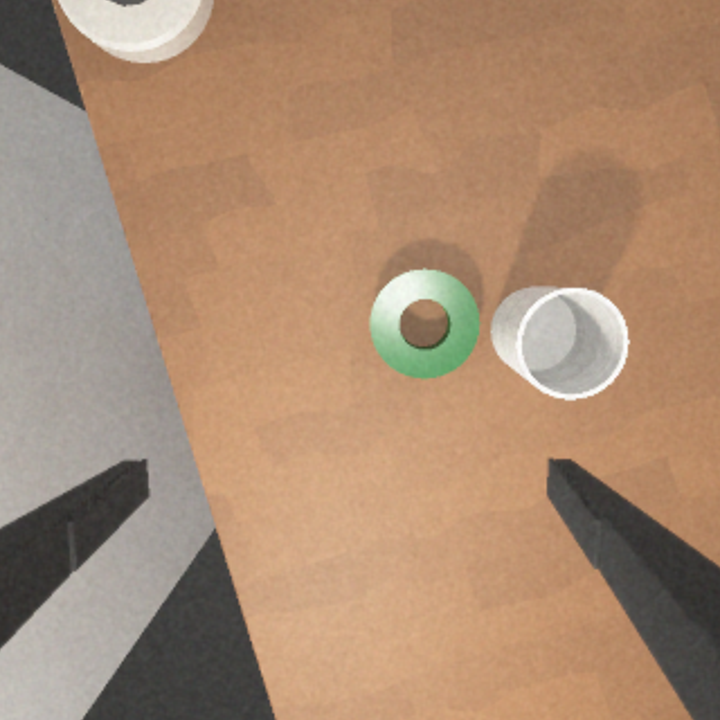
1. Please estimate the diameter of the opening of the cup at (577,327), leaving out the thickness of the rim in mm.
53
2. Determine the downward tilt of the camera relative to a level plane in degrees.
81
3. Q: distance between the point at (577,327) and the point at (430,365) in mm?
98
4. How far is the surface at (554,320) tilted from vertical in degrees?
90
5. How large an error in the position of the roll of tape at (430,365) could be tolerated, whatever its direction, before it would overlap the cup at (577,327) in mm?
11
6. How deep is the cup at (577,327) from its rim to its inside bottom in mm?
69
